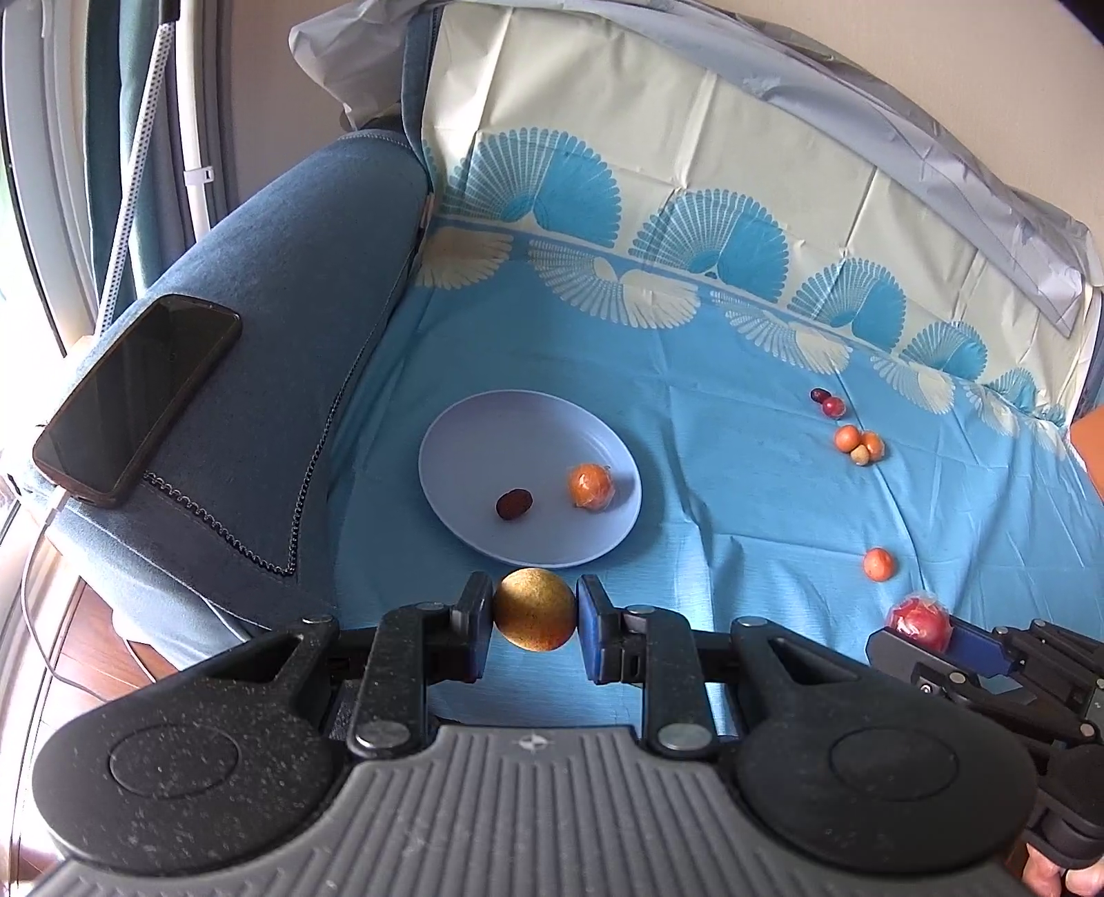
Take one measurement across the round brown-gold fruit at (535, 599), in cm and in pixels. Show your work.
Physical size ≈ 2.2 cm
Endpoints: (535, 568), (535, 651)
Size in the image = 651 − 568 = 83 px
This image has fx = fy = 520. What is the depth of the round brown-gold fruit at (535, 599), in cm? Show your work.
Depth = focal length × physical size / size in the image = 520 × 2.2 / 83 = 13.8 cm
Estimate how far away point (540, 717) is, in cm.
33.0
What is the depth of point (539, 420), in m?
0.500
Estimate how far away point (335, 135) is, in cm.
77.5
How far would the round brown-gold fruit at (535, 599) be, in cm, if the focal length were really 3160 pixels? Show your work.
Depth = focal length × physical size / size in the image = 3160 × 2.2 / 83 = 83.8 cm
